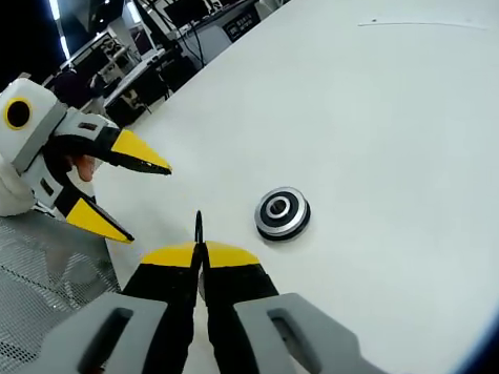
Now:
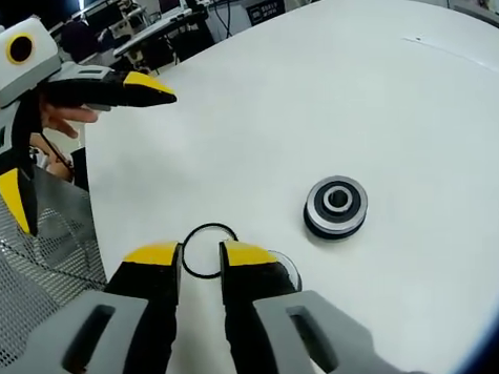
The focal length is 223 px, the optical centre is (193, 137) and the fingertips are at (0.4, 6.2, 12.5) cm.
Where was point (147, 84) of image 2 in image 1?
[131, 152]
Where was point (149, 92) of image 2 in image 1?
[135, 161]
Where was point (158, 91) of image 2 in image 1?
[140, 161]
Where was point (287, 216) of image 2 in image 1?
[247, 227]
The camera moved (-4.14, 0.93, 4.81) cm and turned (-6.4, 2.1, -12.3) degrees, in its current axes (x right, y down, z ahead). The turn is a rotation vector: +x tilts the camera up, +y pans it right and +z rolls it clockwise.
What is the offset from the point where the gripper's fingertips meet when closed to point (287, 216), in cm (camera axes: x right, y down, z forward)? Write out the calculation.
Same point in image 1: (247, 227)
Lens distortion: too large to triangulate
Depth by eye ≈ 14.0 cm
Right of the camera ≈ 6.6 cm
Down from the camera ≈ 5.6 cm
From the fingertips = (right, down, depth) - fingertips = (6.6, 5.6, 14.0) - (0.4, 6.2, 12.5) = (6.2, -0.6, 1.5) cm
Between the fingers? no
